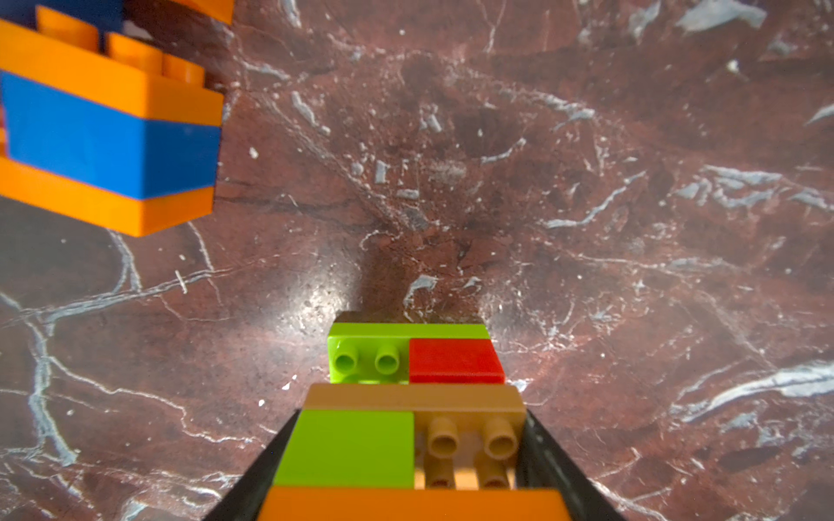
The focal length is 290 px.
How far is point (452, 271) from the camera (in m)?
0.115
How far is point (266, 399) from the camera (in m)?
0.135
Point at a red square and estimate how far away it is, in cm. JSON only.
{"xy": [444, 361], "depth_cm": 10.3}
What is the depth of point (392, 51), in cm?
9.2
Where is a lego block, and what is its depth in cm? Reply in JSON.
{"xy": [345, 447], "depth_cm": 7.2}
